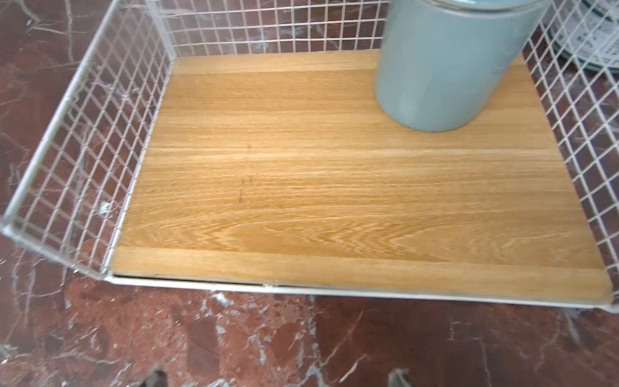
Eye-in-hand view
For this image, determine the depth of the point at (269,2). (Unit: millimeters) Reply in plain English.
From the lens, the point at (269,2) is about 332 mm away.
For this image, determine the depth of the point at (532,219). (Unit: millimeters) Reply in plain English.
From the lens, the point at (532,219) is about 201 mm away.
For this image, determine the depth of the point at (222,138). (Unit: millimeters) Reply in plain English.
From the lens, the point at (222,138) is about 233 mm away.
